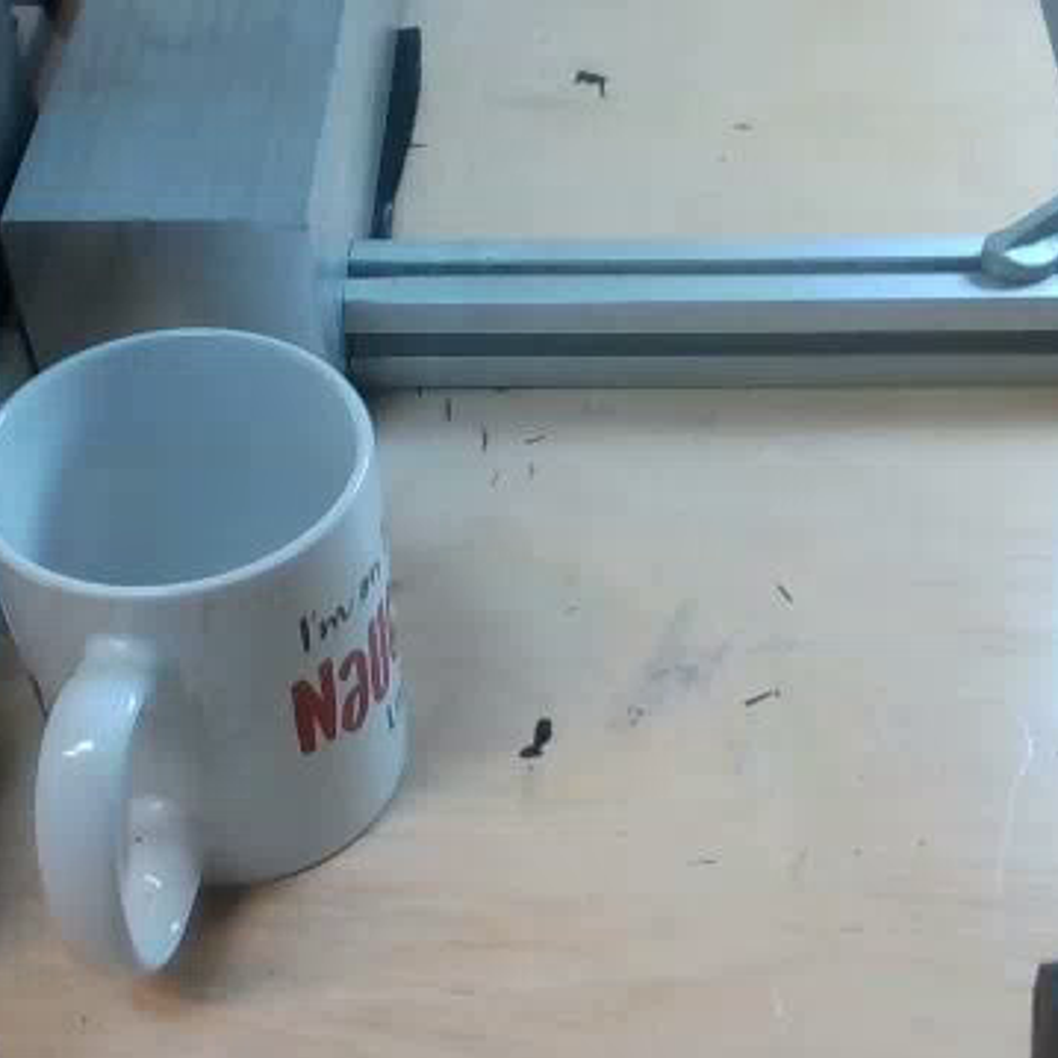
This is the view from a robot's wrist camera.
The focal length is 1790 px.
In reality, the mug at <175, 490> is 2.9 inches wide.
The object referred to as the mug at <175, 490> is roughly 4.8 inches long.
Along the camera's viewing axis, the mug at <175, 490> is 16.2 inches out.
